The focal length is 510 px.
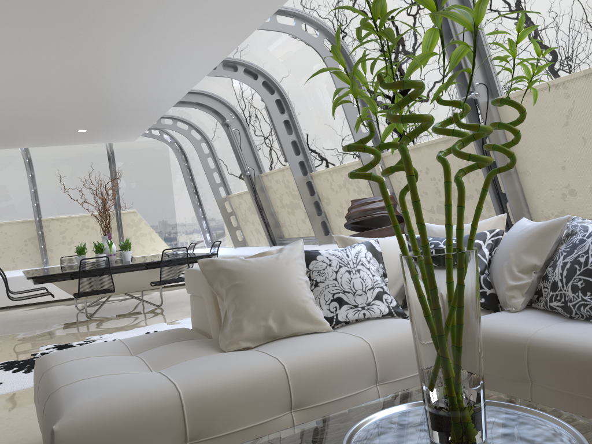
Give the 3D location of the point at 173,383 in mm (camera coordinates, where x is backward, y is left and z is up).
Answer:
(-2036, 486, -642)

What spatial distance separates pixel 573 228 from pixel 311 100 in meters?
4.40

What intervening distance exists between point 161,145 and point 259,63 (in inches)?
186

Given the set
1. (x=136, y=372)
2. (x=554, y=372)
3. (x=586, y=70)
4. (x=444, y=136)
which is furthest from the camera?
(x=444, y=136)

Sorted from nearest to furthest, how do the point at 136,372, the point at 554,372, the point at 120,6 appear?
the point at 554,372
the point at 136,372
the point at 120,6

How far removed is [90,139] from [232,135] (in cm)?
270

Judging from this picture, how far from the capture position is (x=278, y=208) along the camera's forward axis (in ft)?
27.1

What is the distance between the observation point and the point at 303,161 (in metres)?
7.07

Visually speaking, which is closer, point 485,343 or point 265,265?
point 485,343

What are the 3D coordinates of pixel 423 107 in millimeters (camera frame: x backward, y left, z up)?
(-5046, -1255, 1124)

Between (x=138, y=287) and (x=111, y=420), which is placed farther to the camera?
(x=138, y=287)

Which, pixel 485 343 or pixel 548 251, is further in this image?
pixel 548 251

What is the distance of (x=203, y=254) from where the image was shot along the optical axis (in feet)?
24.9

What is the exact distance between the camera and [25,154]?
1003cm

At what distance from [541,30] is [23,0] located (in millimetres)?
3835

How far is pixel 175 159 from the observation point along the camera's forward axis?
432 inches

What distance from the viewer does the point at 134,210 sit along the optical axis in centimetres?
1100

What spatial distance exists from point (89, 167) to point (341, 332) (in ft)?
30.4

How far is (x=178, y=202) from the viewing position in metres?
11.2

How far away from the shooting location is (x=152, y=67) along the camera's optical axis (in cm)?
555

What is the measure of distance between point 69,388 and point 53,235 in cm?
942

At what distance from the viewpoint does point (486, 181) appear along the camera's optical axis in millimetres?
1369

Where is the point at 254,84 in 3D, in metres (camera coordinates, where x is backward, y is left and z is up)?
(-6.76, 0.55, 1.81)
